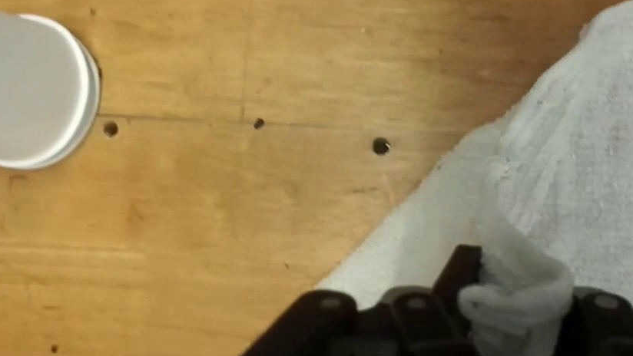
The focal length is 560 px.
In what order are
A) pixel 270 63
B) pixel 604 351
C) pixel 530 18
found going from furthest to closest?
pixel 270 63 > pixel 530 18 > pixel 604 351

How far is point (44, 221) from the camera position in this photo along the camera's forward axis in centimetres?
35.2

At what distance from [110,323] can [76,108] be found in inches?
4.85

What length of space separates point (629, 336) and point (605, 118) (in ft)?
0.603

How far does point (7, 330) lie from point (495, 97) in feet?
1.024

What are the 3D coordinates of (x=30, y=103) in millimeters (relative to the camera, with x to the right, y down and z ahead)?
(-144, -37, 307)

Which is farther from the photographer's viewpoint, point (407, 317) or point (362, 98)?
point (362, 98)

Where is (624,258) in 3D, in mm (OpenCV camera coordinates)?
(149, 39, 257)

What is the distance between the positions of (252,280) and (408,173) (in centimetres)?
10.5

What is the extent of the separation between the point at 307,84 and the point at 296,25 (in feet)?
0.110

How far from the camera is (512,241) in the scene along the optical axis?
5.96 inches

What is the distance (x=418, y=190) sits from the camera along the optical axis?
0.905 feet

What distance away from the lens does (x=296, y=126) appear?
0.314 meters

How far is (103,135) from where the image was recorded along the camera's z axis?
0.345 metres

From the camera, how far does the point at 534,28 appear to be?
0.283 meters

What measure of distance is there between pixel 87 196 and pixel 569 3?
0.287 meters

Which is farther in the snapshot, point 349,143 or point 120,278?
point 120,278

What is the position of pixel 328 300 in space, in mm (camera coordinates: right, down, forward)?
(3, 27, 124)

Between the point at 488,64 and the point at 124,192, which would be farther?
the point at 124,192

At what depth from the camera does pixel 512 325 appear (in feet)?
0.400

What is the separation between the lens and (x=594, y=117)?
10.28 inches

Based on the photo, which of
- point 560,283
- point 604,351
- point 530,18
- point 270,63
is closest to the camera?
point 604,351

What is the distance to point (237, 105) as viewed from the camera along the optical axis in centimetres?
32.4
